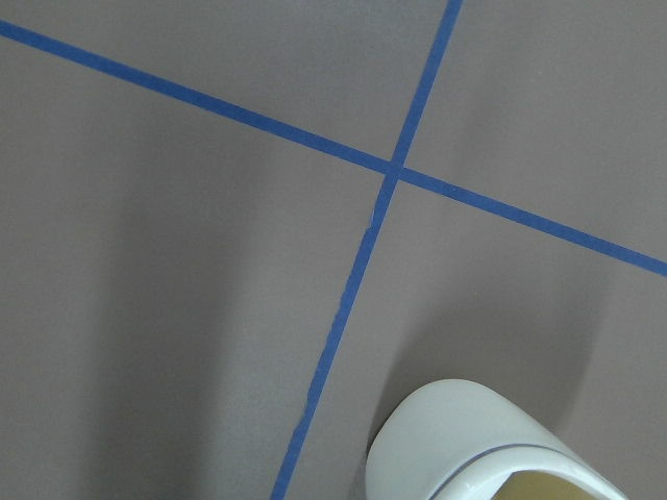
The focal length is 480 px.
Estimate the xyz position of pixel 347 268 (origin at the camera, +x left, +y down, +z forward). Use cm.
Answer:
(-1.0, 1.5, 35.7)

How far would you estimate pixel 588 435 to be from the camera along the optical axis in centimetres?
38.1

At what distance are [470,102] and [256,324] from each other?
8.92 inches

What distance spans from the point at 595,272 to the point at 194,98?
1.068ft

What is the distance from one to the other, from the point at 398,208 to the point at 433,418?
147 millimetres

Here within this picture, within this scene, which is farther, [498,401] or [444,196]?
[444,196]

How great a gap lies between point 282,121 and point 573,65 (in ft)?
0.719

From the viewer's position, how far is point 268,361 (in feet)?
1.175

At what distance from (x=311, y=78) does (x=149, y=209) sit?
148 mm

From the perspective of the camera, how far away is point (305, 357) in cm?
36.0

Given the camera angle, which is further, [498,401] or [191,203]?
[191,203]

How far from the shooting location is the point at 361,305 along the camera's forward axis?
360mm

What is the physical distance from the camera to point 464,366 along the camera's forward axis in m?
0.369

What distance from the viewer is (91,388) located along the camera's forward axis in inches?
13.79

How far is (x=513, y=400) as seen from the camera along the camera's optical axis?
0.374 m

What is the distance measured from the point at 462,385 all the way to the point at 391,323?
67 mm

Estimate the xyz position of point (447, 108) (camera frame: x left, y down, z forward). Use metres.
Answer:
(-0.083, -0.102, 0.353)

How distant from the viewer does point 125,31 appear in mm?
332

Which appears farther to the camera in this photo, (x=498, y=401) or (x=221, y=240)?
(x=221, y=240)

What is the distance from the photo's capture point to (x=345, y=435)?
36.7 centimetres

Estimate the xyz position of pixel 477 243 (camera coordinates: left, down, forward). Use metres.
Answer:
(-0.108, -0.004, 0.362)
